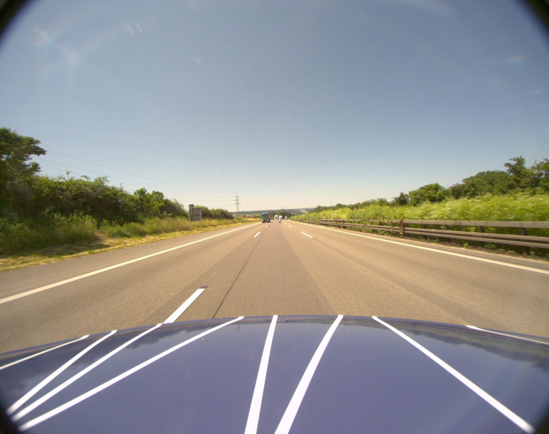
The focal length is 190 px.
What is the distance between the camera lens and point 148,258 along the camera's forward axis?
357 inches

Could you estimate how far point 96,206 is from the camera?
17.2 m

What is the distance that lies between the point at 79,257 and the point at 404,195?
60.9m

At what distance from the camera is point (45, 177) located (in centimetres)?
1454

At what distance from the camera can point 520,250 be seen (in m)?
5.87

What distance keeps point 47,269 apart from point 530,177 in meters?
47.2

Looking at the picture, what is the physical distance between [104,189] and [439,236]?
84.9 ft

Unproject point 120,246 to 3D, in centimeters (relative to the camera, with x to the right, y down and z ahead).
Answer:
(-1040, 186, 1292)

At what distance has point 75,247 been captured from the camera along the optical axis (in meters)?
12.0

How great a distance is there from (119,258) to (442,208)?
16219mm

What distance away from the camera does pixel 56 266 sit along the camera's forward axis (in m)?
7.86

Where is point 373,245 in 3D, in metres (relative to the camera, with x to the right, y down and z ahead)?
(5.34, 1.43, 10.45)

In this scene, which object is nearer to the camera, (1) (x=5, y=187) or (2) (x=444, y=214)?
(2) (x=444, y=214)

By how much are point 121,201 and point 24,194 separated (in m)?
6.20

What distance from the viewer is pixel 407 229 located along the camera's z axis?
37.7 feet

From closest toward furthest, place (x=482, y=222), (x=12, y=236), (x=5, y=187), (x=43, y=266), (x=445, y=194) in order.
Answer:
(x=482, y=222), (x=43, y=266), (x=12, y=236), (x=5, y=187), (x=445, y=194)

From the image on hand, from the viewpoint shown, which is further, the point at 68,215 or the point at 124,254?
the point at 68,215

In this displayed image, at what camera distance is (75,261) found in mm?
8951

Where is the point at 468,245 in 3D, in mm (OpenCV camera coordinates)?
(8269, 1107, 8277)

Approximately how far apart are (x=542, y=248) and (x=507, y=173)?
3527cm

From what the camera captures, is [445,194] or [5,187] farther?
[445,194]

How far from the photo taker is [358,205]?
79.4 meters

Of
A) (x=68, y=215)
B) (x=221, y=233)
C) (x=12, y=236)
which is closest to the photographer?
(x=12, y=236)
